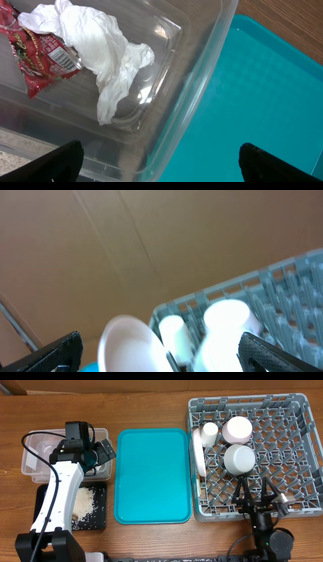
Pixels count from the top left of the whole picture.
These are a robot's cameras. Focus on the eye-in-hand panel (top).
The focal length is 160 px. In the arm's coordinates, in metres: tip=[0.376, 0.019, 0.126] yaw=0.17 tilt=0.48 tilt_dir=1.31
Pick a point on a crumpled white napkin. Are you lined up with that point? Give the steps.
Crumpled white napkin: pixel (99, 53)
Going straight down, the gripper lands at: (140, 113)
Gap right in the image ≈ -0.045 m
Gap up in the image ≈ 0.070 m
Image right, in the arm's axes = (cos(yaw), sin(yaw)) = (cos(0.17), sin(0.17)) = (0.986, 0.169)
Image up, in the arm's axes = (-sin(yaw), cos(yaw)) = (-0.169, 0.986)
Move = gap right × image right + gap up × image up = -0.045 × (0.986, 0.169) + 0.070 × (-0.169, 0.986) = (-0.056, 0.061) m
Goal = tip + move = (0.376, 0.019) + (-0.056, 0.061) = (0.320, 0.080) m
Length of the move = √((-0.056)² + 0.061²) = 0.083 m
Lined up (within 0.02 m)? 0.083 ≥ 0.02, so no
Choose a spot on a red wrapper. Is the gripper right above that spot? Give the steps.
Red wrapper: pixel (41, 57)
Going straight down, the gripper lands at: (140, 113)
Gap right in the image ≈ -0.104 m
Gap up in the image ≈ 0.066 m
Image right, in the arm's axes = (cos(yaw), sin(yaw)) = (cos(0.17), sin(0.17)) = (0.986, 0.169)
Image up, in the arm's axes = (-sin(yaw), cos(yaw)) = (-0.169, 0.986)
Move = gap right × image right + gap up × image up = -0.104 × (0.986, 0.169) + 0.066 × (-0.169, 0.986) = (-0.114, 0.048) m
Goal = tip + move = (0.376, 0.019) + (-0.114, 0.048) = (0.262, 0.067) m
Length of the move = √((-0.114)² + 0.048²) = 0.124 m
Lined up (within 0.02 m)? 0.124 ≥ 0.02, so no
